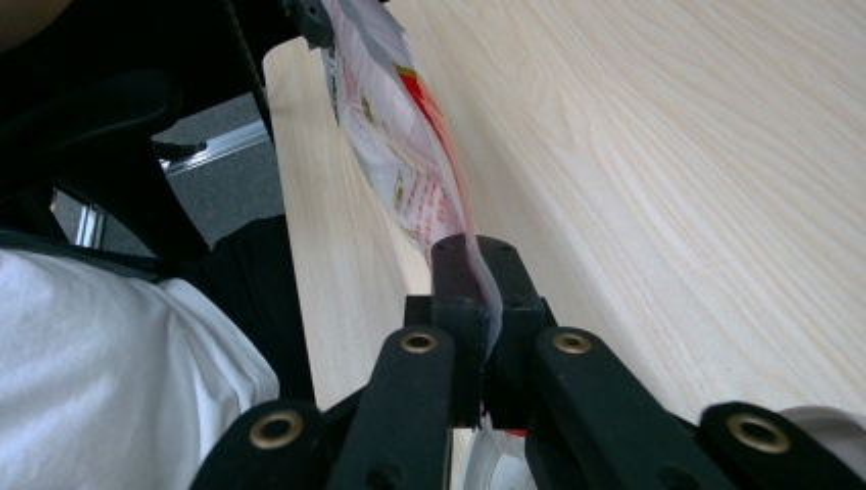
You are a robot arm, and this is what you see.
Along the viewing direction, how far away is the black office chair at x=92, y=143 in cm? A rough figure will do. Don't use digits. Forty centimetres.
